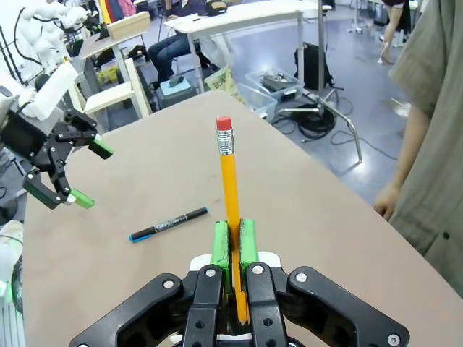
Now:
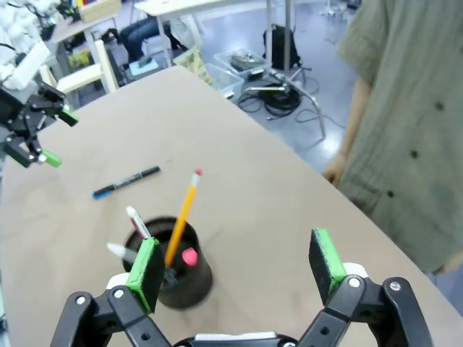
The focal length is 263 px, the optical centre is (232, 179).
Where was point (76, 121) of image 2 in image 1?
[110, 154]
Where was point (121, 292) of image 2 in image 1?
on the gripper
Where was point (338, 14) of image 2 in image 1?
[365, 30]
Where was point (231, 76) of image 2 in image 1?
[264, 97]
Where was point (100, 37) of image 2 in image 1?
[128, 54]
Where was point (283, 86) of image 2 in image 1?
[317, 107]
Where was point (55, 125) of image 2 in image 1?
[84, 150]
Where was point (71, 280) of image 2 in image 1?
hidden
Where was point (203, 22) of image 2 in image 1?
[232, 39]
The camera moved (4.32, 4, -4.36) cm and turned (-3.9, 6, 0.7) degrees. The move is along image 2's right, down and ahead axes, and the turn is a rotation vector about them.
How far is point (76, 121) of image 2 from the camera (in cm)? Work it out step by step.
Same point in image 1: (110, 154)
Lens distortion: too large to triangulate
Depth by eye ≈ 38.8 cm
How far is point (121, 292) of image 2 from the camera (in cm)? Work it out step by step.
Same point in image 1: it moves with the camera, so can't triangulate
Depth by eye ≈ 8.6 cm
